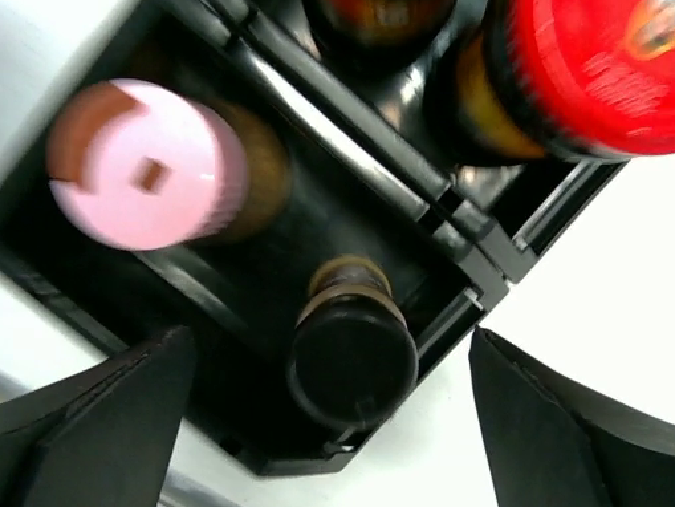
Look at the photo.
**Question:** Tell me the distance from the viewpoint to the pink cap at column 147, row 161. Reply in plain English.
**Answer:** The range from the camera to the pink cap at column 147, row 161 is 5.8 inches.

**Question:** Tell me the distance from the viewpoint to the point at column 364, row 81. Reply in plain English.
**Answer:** The range from the camera to the point at column 364, row 81 is 9.7 inches.

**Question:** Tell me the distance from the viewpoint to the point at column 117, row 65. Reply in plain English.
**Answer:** The range from the camera to the point at column 117, row 65 is 7.0 inches.

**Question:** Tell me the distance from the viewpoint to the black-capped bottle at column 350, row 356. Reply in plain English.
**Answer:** The range from the camera to the black-capped bottle at column 350, row 356 is 6.0 inches.

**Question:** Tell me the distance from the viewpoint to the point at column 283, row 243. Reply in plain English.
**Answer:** The range from the camera to the point at column 283, row 243 is 10.1 inches.

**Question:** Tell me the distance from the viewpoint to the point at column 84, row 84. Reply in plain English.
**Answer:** The range from the camera to the point at column 84, row 84 is 7.0 inches.

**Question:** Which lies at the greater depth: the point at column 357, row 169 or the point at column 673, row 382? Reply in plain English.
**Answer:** In this photo, of the point at column 357, row 169 and the point at column 673, row 382, the more distant one is the point at column 673, row 382.

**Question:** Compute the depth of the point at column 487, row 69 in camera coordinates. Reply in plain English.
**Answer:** Seen from the camera, the point at column 487, row 69 lies at a depth of 5.6 inches.

